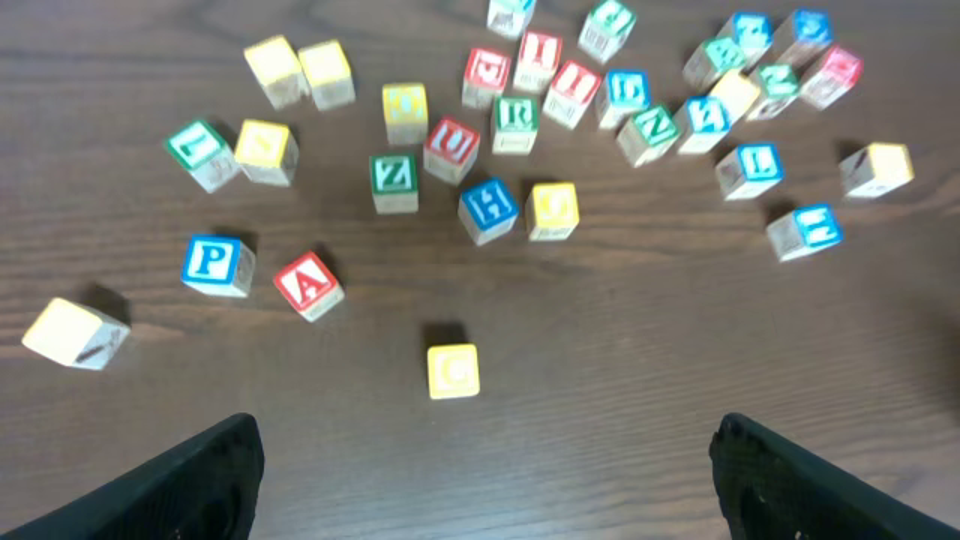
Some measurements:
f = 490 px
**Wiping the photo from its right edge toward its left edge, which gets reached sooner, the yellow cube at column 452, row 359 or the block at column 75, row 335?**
the yellow cube

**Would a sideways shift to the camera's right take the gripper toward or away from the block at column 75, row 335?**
away from

